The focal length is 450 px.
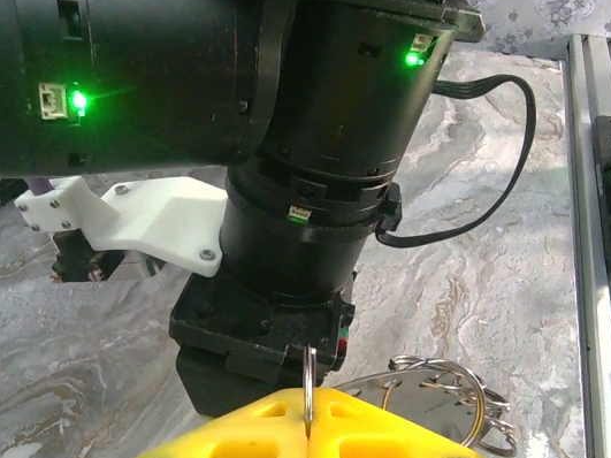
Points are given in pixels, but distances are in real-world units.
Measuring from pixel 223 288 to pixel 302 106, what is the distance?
0.077m

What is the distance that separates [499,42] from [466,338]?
20.03 inches

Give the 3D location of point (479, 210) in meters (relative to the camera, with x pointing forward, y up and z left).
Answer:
(0.371, 0.015, -0.142)

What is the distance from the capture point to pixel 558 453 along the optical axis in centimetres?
23.7

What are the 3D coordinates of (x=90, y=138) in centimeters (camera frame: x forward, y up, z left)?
(9.3, 1.9, 4.5)

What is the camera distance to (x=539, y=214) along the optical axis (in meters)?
0.366

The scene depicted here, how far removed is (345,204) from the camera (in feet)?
0.482

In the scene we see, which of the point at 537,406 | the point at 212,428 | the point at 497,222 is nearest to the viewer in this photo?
the point at 212,428

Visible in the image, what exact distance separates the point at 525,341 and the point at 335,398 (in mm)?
246

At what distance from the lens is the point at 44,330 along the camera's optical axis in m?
0.297

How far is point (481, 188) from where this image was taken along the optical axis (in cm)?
38.9

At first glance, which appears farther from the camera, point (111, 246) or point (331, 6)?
point (111, 246)

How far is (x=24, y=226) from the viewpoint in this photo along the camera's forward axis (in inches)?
14.50

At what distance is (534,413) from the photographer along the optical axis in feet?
0.829

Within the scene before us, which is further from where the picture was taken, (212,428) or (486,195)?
(486,195)

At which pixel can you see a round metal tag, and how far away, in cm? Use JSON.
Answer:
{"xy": [415, 404], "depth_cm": 25.8}

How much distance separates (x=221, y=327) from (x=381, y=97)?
9.2 cm

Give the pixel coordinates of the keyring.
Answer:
(443,386)

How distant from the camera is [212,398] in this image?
0.621 ft
